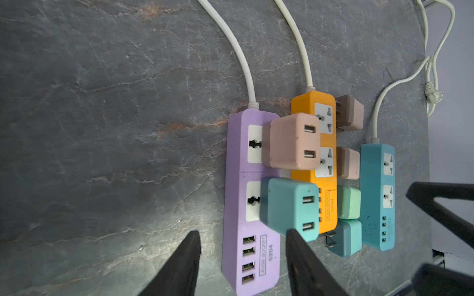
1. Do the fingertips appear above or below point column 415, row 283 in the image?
The fingertips appear above point column 415, row 283 in the image.
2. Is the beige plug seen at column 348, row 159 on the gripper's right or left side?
Pretty sure it's right.
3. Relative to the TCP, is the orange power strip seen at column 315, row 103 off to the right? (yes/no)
Yes
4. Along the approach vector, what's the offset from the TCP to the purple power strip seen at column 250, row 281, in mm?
It's 22 millimeters.
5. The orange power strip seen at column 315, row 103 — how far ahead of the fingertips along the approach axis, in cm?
Roughly 13.7 centimeters ahead of the tips.
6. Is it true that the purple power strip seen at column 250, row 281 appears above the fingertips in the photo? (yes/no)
No.
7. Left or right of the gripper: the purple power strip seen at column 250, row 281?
Should be right.
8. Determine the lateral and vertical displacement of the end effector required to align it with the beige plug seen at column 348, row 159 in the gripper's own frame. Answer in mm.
Go 152 millimeters right and 32 millimeters down.
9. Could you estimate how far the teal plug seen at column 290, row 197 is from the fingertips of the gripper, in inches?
2.0 inches away.
